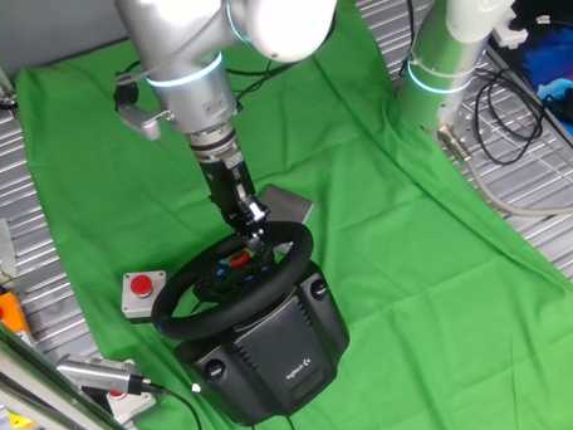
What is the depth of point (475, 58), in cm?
101.7
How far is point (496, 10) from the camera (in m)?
0.912
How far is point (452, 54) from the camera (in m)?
0.991
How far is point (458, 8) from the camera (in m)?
0.892
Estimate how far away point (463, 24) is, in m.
0.925
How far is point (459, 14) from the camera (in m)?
0.903
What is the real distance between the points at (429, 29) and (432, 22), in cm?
1.7
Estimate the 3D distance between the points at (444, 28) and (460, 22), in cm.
3.9
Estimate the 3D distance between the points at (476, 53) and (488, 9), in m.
0.109
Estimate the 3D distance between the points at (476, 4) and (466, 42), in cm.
8.6
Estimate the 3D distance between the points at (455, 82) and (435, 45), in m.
0.093
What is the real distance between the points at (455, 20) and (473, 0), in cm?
4.6
